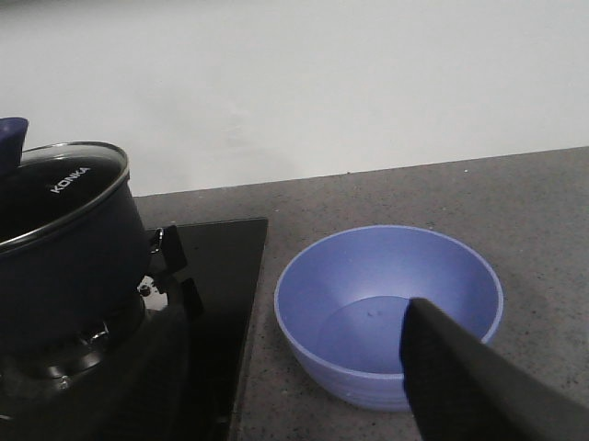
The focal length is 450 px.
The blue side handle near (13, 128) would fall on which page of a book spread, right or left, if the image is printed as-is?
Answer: left
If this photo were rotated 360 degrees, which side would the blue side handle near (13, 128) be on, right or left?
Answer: left
